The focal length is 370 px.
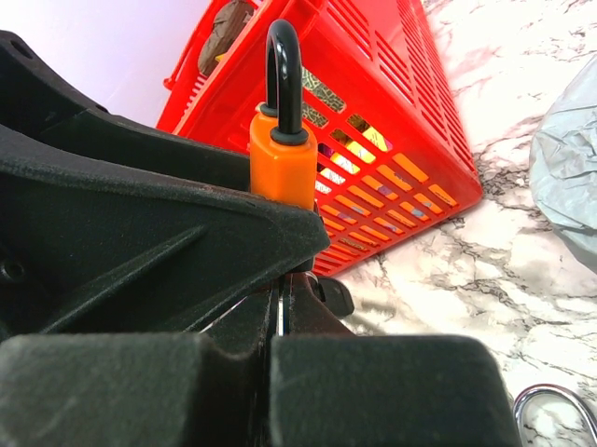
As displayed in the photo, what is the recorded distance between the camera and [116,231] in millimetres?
92

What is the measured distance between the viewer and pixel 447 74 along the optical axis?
427 millimetres

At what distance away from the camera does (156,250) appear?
3.75 inches

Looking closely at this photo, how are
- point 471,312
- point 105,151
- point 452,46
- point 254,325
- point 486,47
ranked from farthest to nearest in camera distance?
point 452,46, point 486,47, point 471,312, point 105,151, point 254,325

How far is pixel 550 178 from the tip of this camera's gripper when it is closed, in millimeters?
118

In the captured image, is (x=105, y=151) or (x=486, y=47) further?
(x=486, y=47)

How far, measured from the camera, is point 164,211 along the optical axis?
9.3 cm

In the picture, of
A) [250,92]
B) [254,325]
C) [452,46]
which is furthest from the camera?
[452,46]

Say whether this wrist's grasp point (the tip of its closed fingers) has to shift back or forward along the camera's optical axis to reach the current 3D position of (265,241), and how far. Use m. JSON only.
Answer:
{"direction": "back", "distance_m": 0.045}

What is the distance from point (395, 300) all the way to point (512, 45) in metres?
0.285

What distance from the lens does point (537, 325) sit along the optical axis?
24.2 cm

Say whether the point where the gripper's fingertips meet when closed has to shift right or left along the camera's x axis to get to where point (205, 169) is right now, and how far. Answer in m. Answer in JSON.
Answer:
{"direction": "left", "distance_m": 0.032}

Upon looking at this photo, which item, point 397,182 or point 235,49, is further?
point 397,182

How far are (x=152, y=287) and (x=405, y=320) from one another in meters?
0.273

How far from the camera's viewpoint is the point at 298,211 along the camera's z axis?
10.5cm

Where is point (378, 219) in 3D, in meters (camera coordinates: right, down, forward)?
(0.069, -0.006, 0.329)

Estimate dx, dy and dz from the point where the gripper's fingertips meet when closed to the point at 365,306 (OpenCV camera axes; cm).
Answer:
(7.2, 6.3, 22.5)

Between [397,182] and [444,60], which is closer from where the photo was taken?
[397,182]

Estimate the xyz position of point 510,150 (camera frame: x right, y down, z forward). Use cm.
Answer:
(18.3, -6.6, 31.7)

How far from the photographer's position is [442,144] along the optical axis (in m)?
0.262

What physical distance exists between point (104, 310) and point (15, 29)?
0.606 meters

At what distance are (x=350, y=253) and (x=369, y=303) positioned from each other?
0.176ft

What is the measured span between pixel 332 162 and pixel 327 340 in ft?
0.774

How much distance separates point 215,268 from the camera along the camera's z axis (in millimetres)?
103

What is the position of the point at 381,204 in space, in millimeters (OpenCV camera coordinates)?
(68, -18, 309)

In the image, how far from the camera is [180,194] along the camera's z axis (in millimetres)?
92

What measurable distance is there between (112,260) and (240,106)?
138 millimetres
